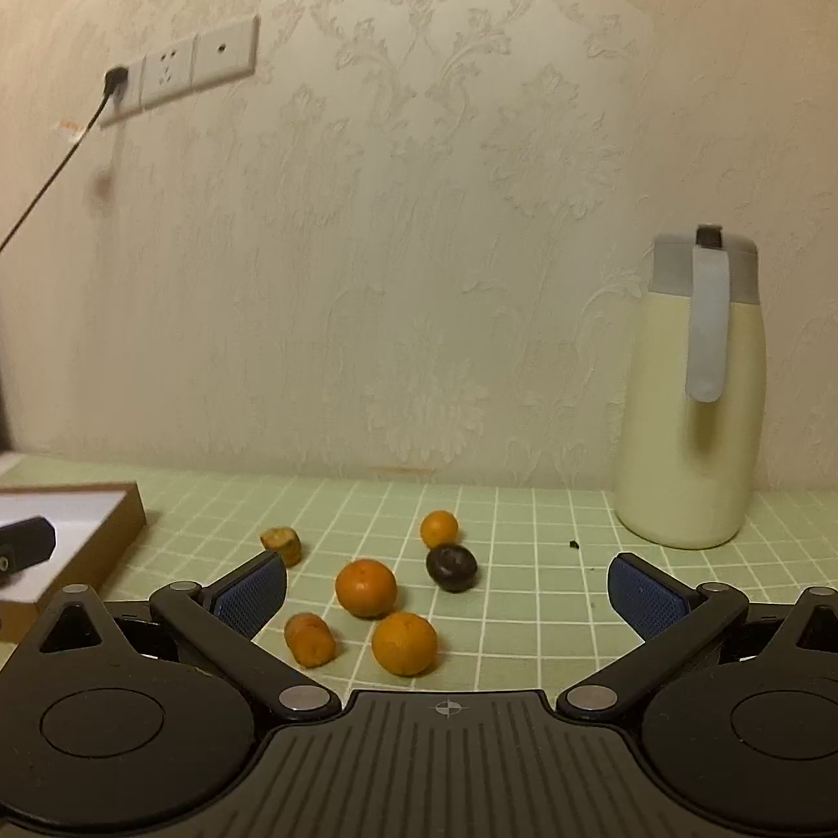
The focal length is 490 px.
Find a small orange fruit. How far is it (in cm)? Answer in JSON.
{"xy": [403, 640], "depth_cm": 27.7}
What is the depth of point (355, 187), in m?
0.472
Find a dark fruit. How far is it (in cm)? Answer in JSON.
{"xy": [450, 564], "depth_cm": 36.5}
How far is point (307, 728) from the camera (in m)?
0.052
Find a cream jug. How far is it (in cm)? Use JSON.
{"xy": [695, 371], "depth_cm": 31.1}
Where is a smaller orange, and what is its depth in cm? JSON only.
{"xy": [439, 528], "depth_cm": 41.5}
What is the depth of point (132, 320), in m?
0.554
